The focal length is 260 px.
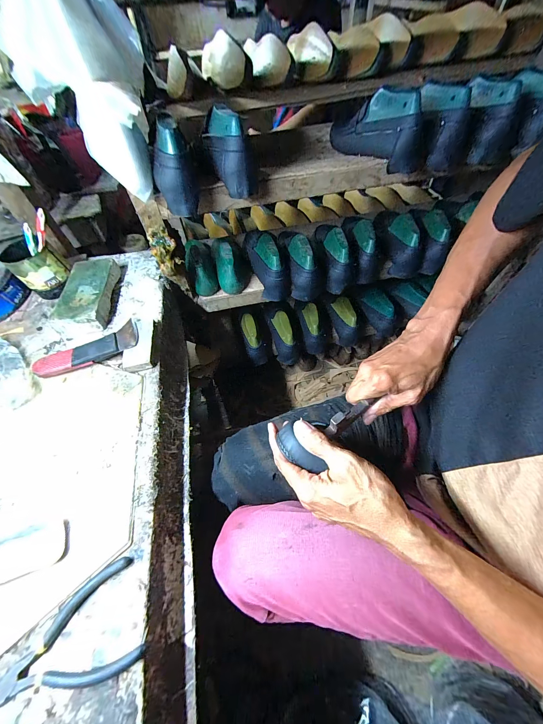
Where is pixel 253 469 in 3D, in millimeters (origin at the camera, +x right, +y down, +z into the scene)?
(-28, 169, 411)

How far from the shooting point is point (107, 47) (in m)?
0.337

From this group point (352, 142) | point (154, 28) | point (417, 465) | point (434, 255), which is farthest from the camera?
point (154, 28)

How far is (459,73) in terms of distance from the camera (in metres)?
0.701

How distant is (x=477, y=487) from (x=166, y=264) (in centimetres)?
63.2

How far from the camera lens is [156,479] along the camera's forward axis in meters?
0.364

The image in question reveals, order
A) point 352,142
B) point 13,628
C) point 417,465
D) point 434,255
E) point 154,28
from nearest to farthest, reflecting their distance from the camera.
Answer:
point 13,628 < point 417,465 < point 352,142 < point 434,255 < point 154,28

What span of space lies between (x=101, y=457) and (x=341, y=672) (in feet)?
2.650

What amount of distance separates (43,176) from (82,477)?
3.189 ft

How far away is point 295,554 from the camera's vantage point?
1.089 feet

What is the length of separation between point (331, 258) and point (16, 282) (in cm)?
70.4

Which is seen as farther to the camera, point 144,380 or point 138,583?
point 144,380

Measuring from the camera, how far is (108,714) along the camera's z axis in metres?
0.245

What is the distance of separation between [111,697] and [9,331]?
603mm

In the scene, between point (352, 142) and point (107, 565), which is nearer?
point (107, 565)

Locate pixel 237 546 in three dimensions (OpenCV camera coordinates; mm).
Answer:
(-46, 247, 350)

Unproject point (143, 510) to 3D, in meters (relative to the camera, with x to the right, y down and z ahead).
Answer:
(-0.166, 0.193, 0.340)

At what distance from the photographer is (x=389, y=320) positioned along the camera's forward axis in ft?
2.801

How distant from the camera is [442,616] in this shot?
0.946ft

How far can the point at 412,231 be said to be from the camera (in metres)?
0.665

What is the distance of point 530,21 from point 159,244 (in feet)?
3.591

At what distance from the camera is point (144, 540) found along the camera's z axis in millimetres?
322

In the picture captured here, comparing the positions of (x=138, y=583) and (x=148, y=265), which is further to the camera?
(x=148, y=265)
